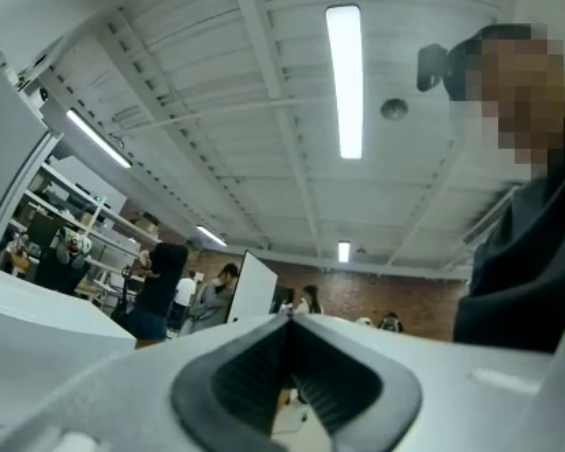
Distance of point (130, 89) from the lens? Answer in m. Its depth is about 1.50 m.
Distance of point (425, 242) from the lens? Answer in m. Its depth is about 3.43 m.
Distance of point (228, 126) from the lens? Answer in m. Its depth is about 2.05 m.
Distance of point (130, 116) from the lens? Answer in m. Its depth is about 2.06 m.
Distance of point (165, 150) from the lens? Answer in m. Its depth is about 2.64 m.
